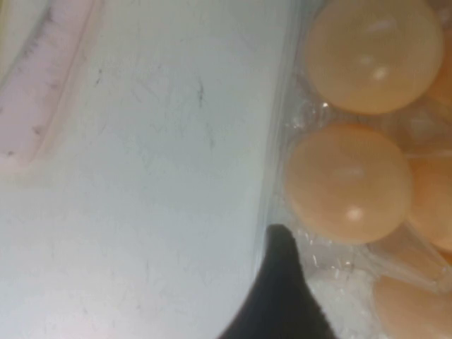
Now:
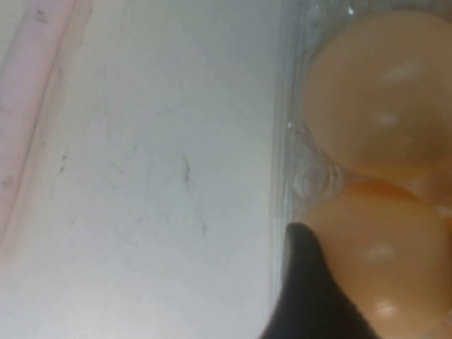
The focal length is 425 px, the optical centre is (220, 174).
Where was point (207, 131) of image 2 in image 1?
[220, 59]
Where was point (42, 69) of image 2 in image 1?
out of view
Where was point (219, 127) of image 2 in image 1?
[231, 57]
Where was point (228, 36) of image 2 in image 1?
out of view
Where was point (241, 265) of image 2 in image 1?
[240, 176]
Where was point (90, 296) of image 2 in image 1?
[113, 192]
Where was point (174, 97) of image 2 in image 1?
[195, 27]
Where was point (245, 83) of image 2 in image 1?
[255, 21]
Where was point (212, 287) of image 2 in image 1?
[215, 193]
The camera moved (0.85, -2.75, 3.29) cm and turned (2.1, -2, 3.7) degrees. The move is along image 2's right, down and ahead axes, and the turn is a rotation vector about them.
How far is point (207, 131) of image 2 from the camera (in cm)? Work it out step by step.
Same point in image 1: (220, 59)
Lens distortion: small
Without the rotation = (220, 59) rotated by (-2.1, 2, -3.7) degrees = (228, 75)
Parallax in y = 75 - 131 = -56 px
Pixels from centre = 75 - 174 = -99 px
Depth = (focal length * move down - pixels from centre * move ahead) / parallax = (425 * (-2.75) - (-99) * 3.29) / (-56) = (-1168.75 - (-325.71)) / (-56) = -843.04 / (-56) = 15.1 cm
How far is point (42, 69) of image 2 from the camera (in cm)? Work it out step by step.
Same point in image 1: out of view, so can't triangulate
Depth ~ 14.5 cm
